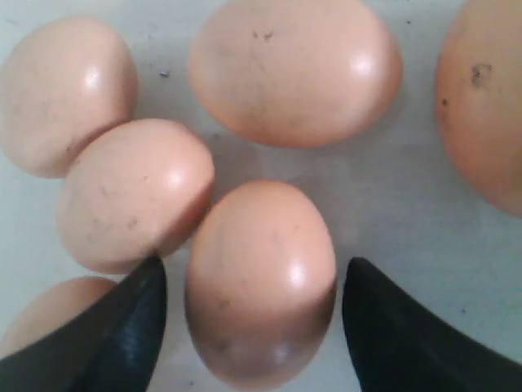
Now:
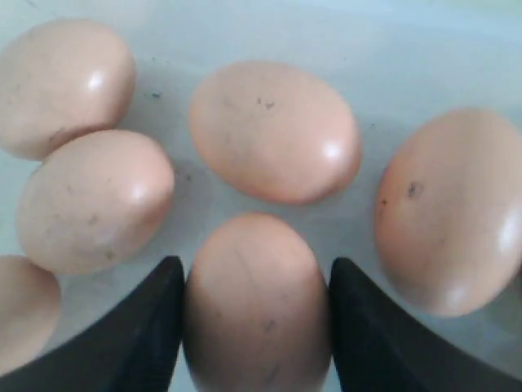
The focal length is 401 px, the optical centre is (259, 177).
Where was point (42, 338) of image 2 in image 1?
hidden
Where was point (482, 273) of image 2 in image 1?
out of view
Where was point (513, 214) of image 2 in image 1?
out of view
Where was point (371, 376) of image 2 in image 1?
on the gripper
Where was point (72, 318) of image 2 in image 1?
hidden
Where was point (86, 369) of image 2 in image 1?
on the gripper
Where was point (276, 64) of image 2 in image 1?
out of view
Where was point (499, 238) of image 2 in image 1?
out of view
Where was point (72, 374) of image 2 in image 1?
on the gripper
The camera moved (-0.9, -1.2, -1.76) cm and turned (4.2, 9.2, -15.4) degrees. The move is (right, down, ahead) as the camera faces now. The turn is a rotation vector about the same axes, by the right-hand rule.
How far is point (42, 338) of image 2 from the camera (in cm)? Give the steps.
Match in image 1: hidden, so can't triangulate
Depth by eye ~ 12.8 cm
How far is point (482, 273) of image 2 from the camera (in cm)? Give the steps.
Match in image 1: out of view, so can't triangulate
Depth by eye ~ 9.9 cm
